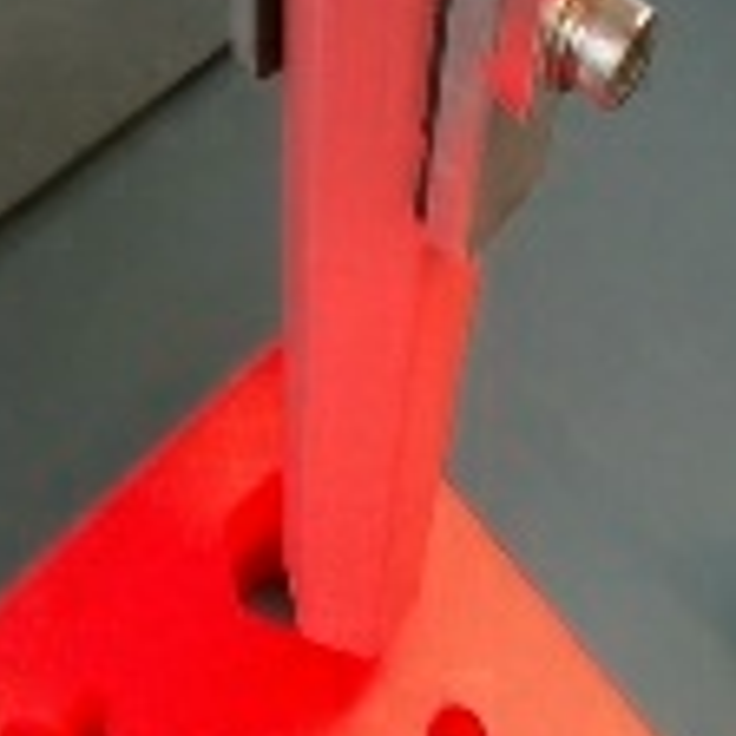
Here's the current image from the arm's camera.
Of the spot at [299, 338] and the spot at [16, 647], the camera is closer to the spot at [299, 338].
Relative to the camera, the spot at [575, 588] sits at a depth of 0.337 meters.
From the lens, the spot at [187, 555] is about 0.273 meters away.
In the comparison between the spot at [226, 607] and the spot at [16, 364], the closer to the camera is the spot at [226, 607].
The spot at [450, 134] has a depth from the camera of 0.124 meters.
The vector from the spot at [299, 338] to the spot at [16, 364] has a length of 0.205 meters.
